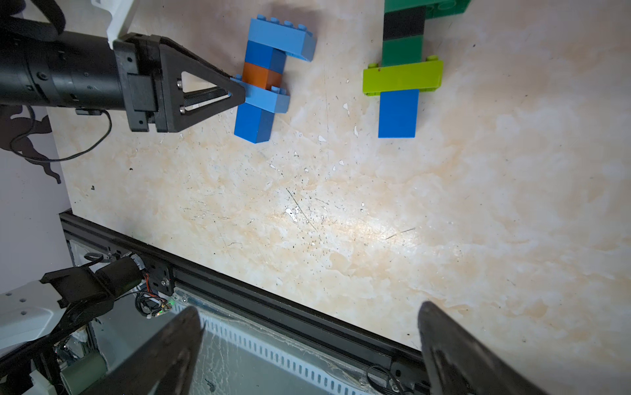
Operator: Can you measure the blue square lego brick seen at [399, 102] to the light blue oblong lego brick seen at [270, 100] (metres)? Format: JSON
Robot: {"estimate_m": 0.132}
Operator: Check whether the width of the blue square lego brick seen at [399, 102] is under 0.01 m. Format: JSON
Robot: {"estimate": false}
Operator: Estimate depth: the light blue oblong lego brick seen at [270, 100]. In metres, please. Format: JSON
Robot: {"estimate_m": 0.242}
